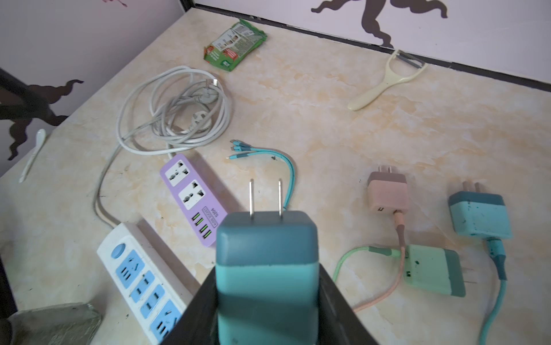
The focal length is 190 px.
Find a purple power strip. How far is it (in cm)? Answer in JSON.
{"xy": [205, 213], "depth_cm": 27.4}
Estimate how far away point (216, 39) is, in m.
0.516
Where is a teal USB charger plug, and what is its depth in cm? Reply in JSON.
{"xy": [477, 210], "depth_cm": 21.6}
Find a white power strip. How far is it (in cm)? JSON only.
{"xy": [155, 295], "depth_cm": 24.2}
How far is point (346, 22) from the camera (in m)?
0.422
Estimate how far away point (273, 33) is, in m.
0.476
